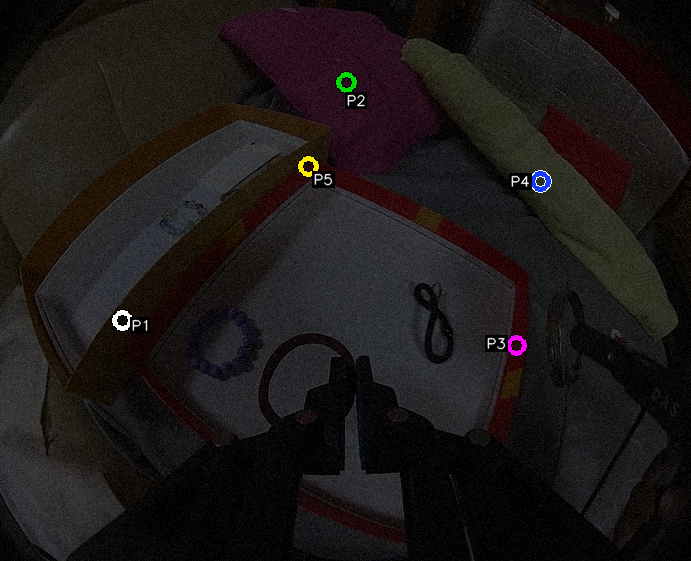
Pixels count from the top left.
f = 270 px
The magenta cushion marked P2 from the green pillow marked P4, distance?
They're about 13.0 in apart.
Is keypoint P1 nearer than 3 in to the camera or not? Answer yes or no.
no
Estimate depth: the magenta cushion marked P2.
It's roughly 10.5 in from the lens.
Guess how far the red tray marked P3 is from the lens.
Roughly 7.6 in.
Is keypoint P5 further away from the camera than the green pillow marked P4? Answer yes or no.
no
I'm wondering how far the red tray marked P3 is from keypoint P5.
That's roughly 10.6 in.
